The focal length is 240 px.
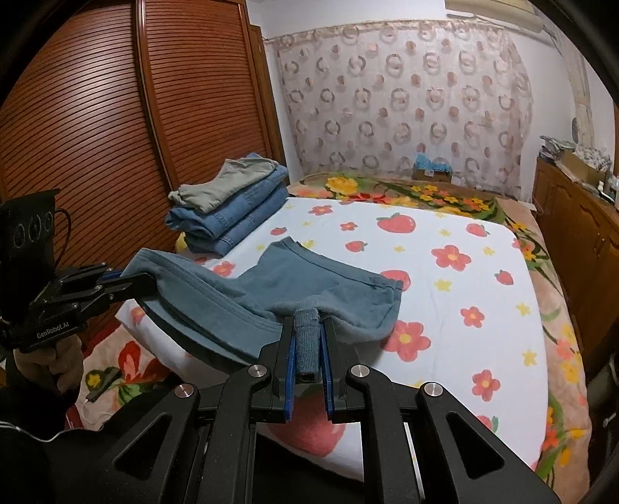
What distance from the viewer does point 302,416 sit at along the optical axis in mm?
203

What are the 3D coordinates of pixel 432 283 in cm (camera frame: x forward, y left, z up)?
(33.2, -18.6, -4.6)

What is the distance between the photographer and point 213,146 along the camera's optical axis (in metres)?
1.03

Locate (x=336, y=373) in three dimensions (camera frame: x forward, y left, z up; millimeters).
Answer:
(80, -10, -43)

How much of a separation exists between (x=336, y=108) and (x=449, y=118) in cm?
101.1

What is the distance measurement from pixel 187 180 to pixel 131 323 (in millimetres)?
766

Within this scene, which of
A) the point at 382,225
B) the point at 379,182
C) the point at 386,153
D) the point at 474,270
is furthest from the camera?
the point at 386,153

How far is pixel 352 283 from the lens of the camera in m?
0.33

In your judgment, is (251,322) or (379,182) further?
(379,182)

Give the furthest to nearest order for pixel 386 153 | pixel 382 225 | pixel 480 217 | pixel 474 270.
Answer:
pixel 386 153 → pixel 480 217 → pixel 382 225 → pixel 474 270

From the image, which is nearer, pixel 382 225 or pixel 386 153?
pixel 382 225

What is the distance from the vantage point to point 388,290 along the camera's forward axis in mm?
307

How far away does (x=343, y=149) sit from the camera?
7.098ft

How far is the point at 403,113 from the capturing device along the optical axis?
5.685 feet

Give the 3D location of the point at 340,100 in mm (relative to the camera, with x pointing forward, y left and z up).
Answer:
(1895, -287, 1376)

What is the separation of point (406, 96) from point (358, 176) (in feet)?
3.14

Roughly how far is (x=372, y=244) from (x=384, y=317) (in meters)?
0.19

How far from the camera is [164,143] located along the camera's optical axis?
0.78 meters

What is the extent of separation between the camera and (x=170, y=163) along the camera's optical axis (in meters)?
0.83

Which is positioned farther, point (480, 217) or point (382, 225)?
point (480, 217)

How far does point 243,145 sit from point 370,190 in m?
0.76

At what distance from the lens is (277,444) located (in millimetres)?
188

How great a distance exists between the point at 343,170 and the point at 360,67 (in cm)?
105.1
